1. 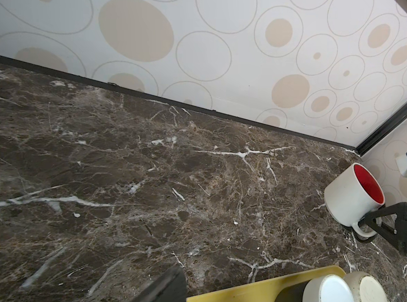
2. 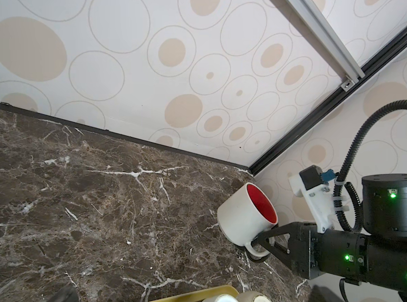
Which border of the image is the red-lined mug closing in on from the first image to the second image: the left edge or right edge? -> left edge
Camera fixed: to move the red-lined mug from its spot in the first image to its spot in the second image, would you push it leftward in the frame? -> yes
